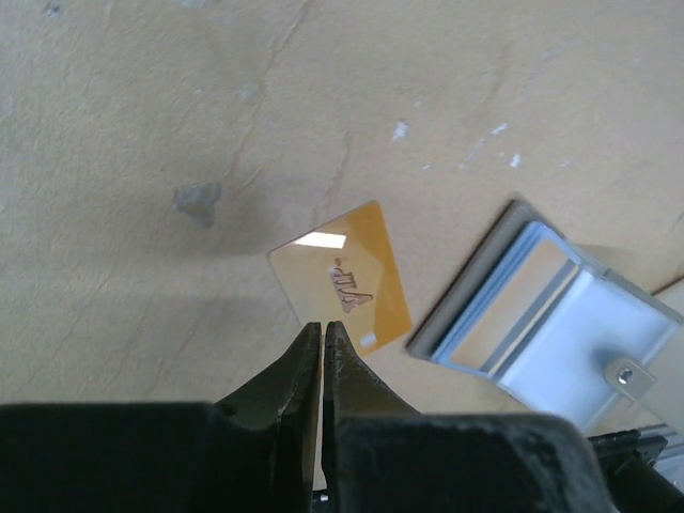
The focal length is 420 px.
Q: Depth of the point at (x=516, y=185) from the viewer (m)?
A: About 0.214 metres.
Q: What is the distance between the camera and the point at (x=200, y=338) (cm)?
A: About 17.7 centimetres.
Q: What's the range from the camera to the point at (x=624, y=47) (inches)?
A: About 7.9 inches.
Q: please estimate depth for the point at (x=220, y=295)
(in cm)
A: About 17.1 centimetres.
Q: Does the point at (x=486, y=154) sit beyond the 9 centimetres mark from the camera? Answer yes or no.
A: Yes.
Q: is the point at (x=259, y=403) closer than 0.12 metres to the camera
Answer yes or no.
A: Yes.
